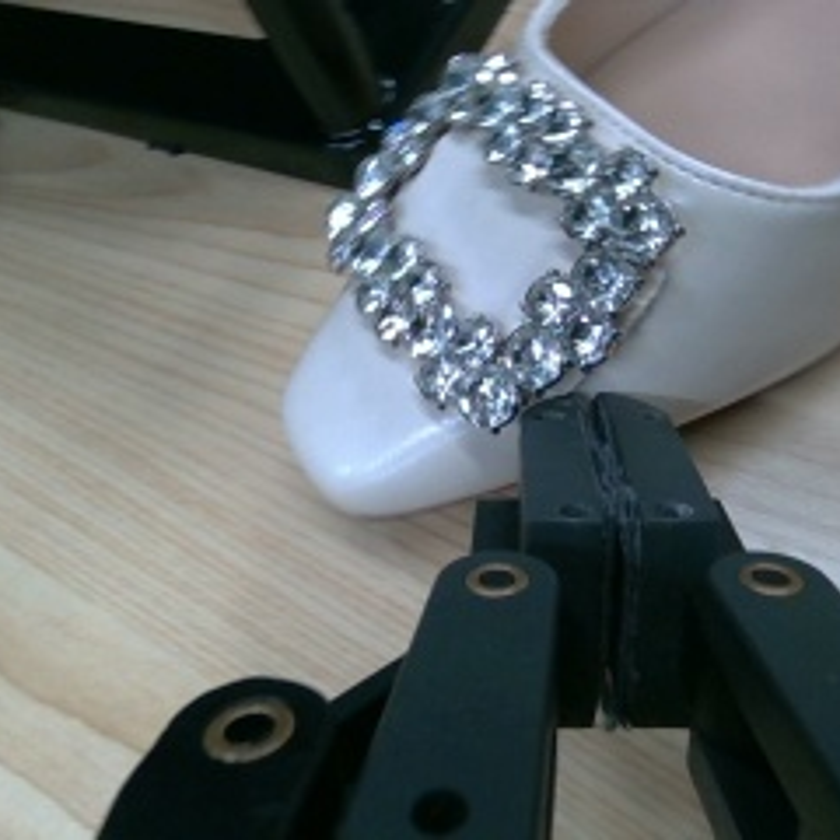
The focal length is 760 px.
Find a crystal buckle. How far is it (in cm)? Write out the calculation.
Position in the image: (488, 369)
Endpoints: (412, 356), (588, 121)
Size in pixels = √((588 - 412)² + (356 - 121)²) = 294 px
True size ≈ 4.1 cm
Distance from the camera = focal length · true size / size in pixels = 760 · 4.1 / 294 = 10.6 cm
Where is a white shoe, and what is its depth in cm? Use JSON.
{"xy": [799, 106], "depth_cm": 14.7}
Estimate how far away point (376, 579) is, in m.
0.133
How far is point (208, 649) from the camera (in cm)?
13.6
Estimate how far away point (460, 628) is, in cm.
6.3
